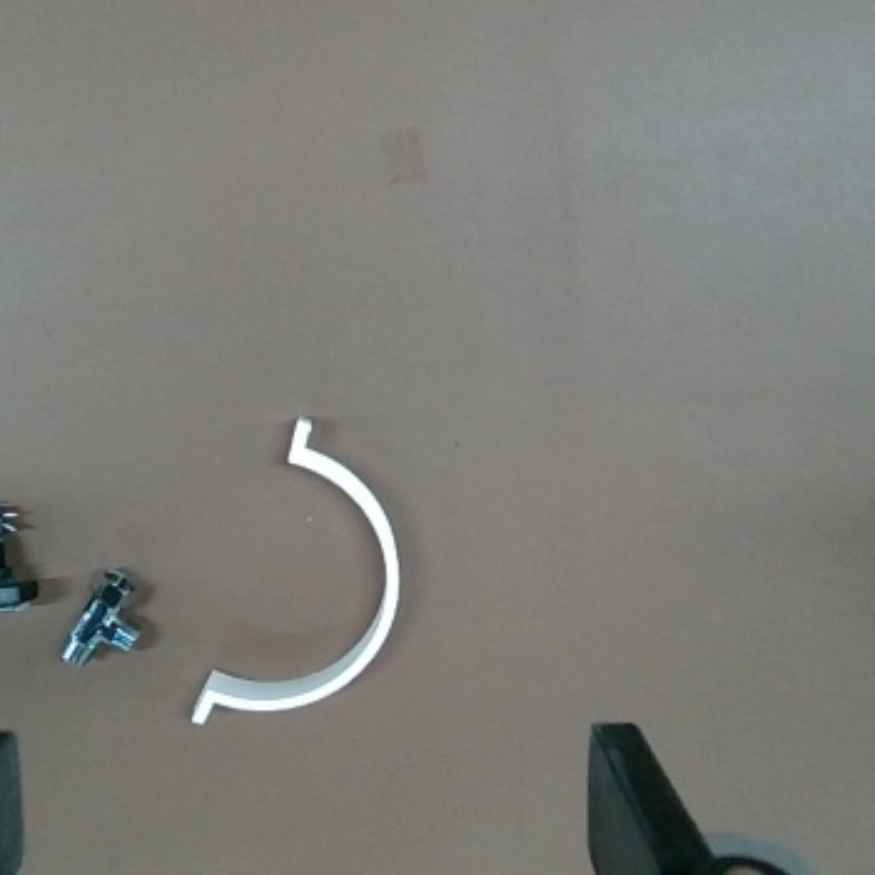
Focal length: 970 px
The along-axis distance from the fingertips to the white C-shaped clip works out to 16 inches.
In this image, the white C-shaped clip sits on the gripper's left.
